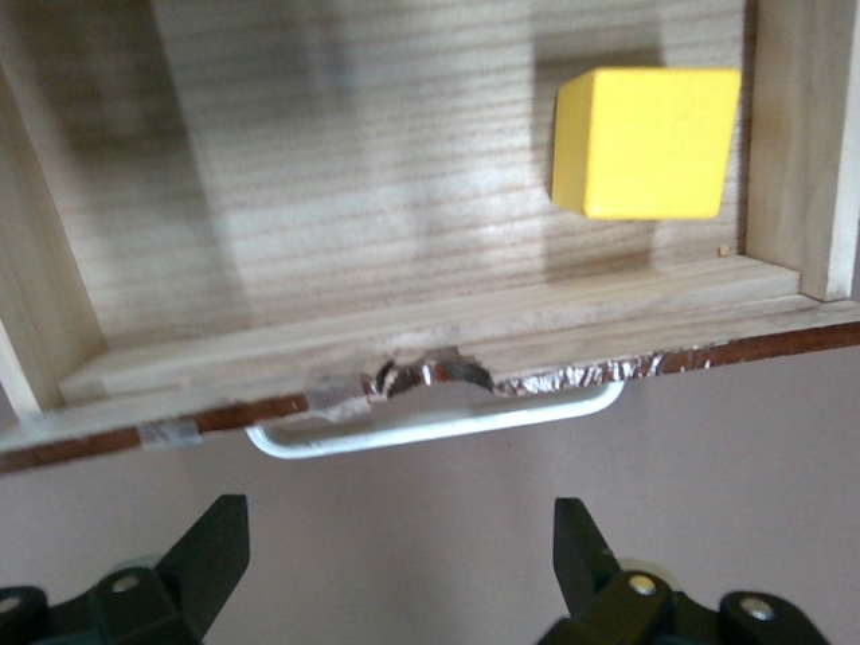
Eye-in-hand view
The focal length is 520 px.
Looking at the block, how wide is it, in metres? Number only.
=> 0.063
For the log: distance between the white handle seen at (x=282, y=442) and the block seen at (x=642, y=133), in metres? Number only.
=> 0.182
From the camera, how far is the block, in metres? Number only.
=> 0.176
